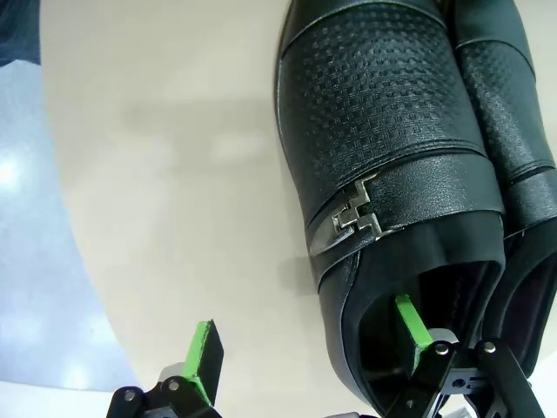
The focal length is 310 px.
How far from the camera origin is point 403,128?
0.109 m

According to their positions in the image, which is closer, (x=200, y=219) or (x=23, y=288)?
(x=200, y=219)

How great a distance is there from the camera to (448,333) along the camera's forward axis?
0.356 ft

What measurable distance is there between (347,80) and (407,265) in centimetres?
7.7

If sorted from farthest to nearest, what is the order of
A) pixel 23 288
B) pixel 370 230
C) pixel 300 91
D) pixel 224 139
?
pixel 23 288, pixel 224 139, pixel 300 91, pixel 370 230

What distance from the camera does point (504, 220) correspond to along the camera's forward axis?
0.409 ft

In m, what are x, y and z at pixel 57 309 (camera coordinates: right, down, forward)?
(-1.005, 0.369, 1.105)

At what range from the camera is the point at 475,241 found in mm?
98

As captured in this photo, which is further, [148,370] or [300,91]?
[148,370]

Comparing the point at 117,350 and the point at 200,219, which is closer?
the point at 200,219

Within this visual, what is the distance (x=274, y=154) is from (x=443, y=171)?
9.5 centimetres

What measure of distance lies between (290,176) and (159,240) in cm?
8.7

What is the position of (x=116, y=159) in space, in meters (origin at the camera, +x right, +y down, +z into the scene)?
(-0.096, -0.038, 0.159)

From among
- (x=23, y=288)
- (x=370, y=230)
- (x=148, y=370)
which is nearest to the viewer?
(x=370, y=230)

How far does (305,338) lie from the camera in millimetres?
219

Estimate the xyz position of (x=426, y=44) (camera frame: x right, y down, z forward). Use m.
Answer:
(0.063, -0.080, 0.114)

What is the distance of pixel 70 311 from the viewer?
3.656 ft

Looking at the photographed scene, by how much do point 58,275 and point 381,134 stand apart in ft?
4.498

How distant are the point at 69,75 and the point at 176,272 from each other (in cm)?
13.9

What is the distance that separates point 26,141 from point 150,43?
1.159 meters

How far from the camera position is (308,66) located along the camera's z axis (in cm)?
12.8

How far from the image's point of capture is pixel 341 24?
11.6cm

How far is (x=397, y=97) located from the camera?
0.366 feet
